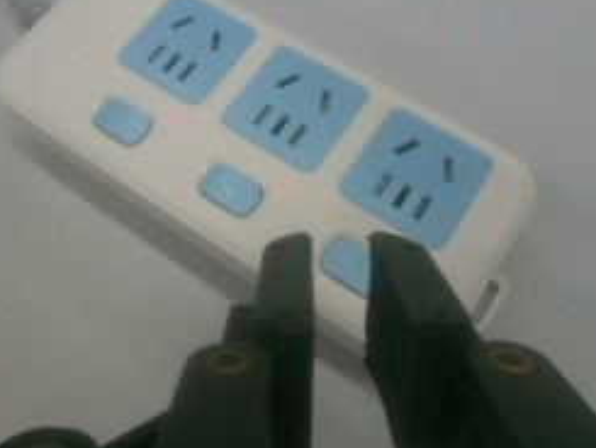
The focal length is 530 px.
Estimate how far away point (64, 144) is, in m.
0.164
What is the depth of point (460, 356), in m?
0.074
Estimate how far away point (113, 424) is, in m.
0.162
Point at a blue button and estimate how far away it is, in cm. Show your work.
Pixel: (232, 188)
Edge pixels: (205, 173), (257, 206)
Span in pixels = sqrt((257 - 205)**2 + (206 - 173)**2) = 62 px
Real span ~ 1.8 cm
Distance = focal length * real span / span in pixels = 530 * 1.8 / 62 = 15.4 cm
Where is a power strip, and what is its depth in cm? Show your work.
Pixel: (234, 130)
Edge pixels: (32, 29), (502, 290)
Span in pixels = sqrt((502 - 32)**2 + (290 - 29)**2) = 538 px
Real span ~ 17.5 cm
Distance = focal length * real span / span in pixels = 530 * 17.5 / 538 = 17.2 cm
